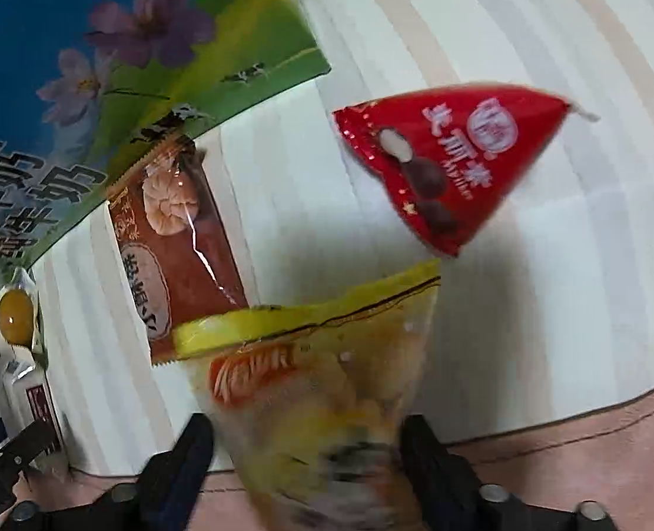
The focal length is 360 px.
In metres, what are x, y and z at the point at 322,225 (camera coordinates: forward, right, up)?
(0.144, -0.002, 0.016)

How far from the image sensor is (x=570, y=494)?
0.327 ft

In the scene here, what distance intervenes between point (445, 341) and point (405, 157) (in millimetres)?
67

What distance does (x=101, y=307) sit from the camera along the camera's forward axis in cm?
18.4

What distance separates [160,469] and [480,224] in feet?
0.411

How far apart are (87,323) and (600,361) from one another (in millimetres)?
264

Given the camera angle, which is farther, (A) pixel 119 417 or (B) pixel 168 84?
(A) pixel 119 417

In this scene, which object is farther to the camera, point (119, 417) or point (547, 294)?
point (119, 417)

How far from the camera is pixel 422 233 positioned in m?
0.126

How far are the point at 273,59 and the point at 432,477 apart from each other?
0.500ft

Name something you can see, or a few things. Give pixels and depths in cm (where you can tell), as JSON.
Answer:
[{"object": "brown packet", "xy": [180, 246], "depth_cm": 15.9}, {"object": "red triangular packet", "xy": [457, 164], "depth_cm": 11.1}, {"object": "yellow snack packet", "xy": [327, 399]}]

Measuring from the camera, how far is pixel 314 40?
4.88 inches

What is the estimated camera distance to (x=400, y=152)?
0.385 feet

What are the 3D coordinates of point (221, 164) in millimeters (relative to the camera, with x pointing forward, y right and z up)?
(159, -47, 48)

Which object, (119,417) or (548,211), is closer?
(548,211)

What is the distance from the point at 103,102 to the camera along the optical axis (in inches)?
4.23

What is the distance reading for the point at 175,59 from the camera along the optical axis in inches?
4.15

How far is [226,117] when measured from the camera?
0.517 feet
